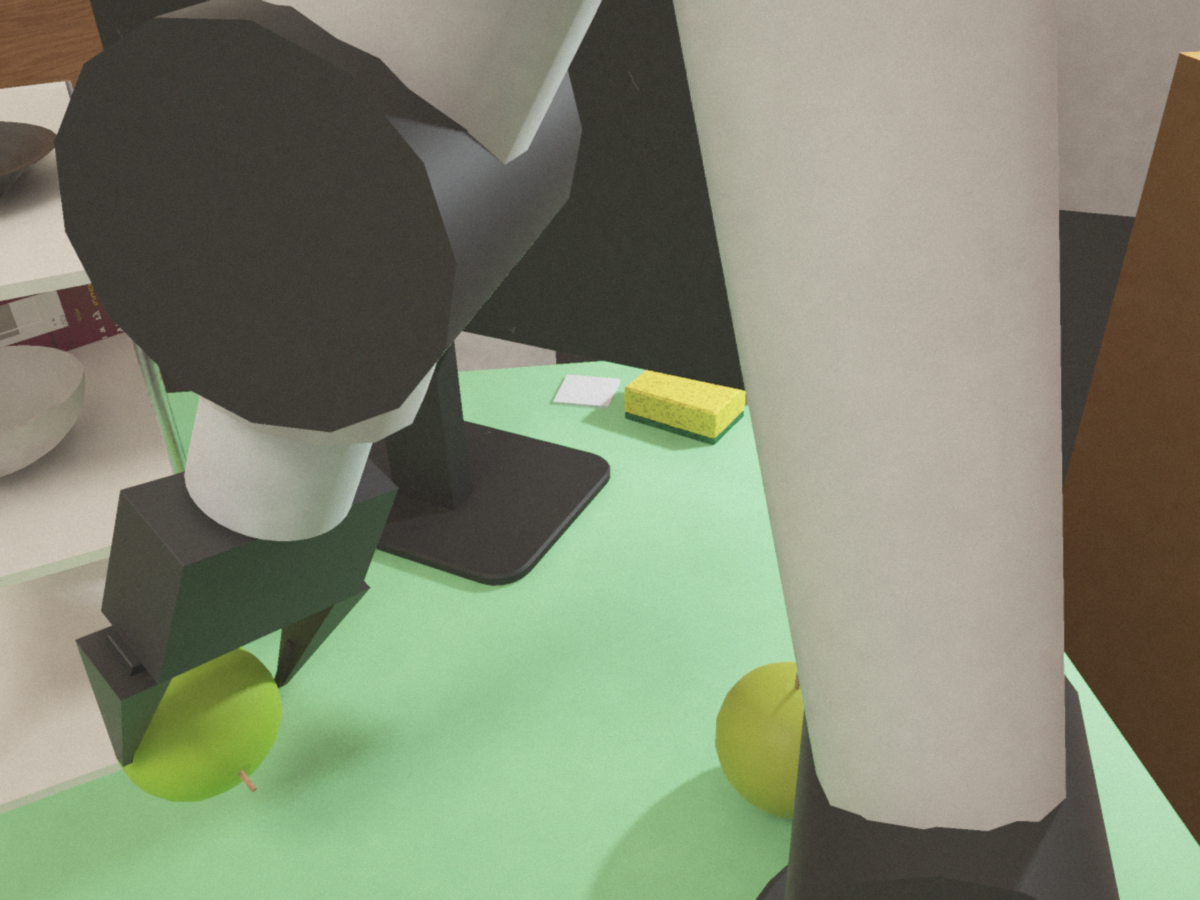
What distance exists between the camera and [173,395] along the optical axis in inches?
36.68

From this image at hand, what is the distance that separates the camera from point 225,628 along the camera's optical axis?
1.195 feet

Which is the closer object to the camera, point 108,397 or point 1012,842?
point 1012,842

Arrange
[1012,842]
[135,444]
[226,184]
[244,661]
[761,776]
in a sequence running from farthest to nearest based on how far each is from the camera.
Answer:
[135,444]
[761,776]
[244,661]
[1012,842]
[226,184]

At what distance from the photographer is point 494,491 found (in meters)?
0.768

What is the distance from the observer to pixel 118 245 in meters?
0.257

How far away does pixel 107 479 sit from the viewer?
0.549m

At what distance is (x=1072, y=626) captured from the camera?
1125 millimetres

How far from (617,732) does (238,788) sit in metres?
0.212

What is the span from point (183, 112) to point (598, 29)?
0.353 metres

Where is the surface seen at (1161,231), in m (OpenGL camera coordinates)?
(0.512, 0.199, -0.916)

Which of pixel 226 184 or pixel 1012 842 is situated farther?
pixel 1012 842

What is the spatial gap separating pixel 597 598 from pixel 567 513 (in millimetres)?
87

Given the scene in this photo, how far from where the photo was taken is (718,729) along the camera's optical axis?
0.518m

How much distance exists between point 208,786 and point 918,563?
318mm

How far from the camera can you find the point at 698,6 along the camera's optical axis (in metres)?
0.213

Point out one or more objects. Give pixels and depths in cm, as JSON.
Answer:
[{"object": "sponge", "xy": [683, 406], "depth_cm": 82.9}]

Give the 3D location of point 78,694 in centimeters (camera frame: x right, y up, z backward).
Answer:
(-31.5, -14.8, -60.7)
